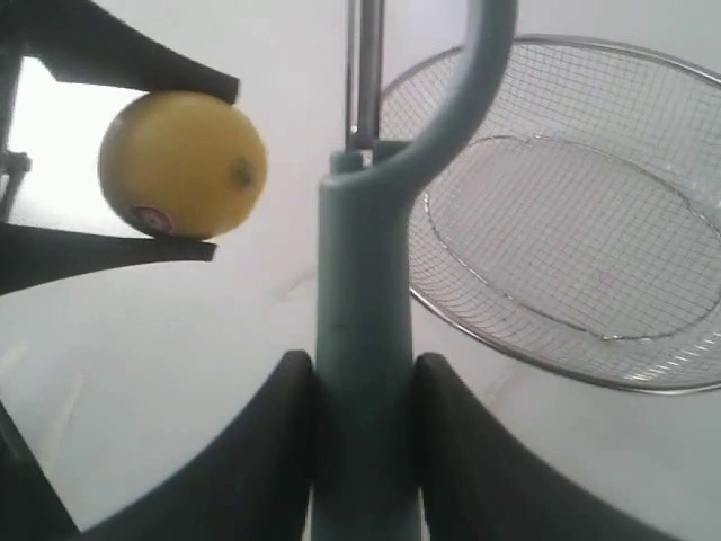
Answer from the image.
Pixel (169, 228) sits 196 mm from the camera.
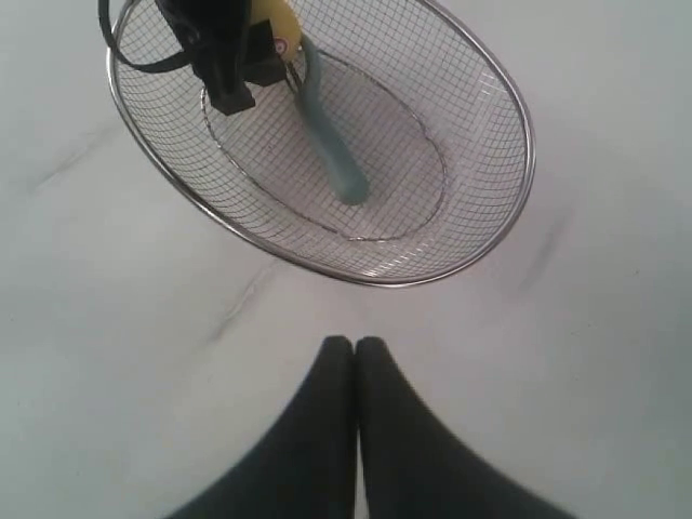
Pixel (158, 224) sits 390 mm from the camera.
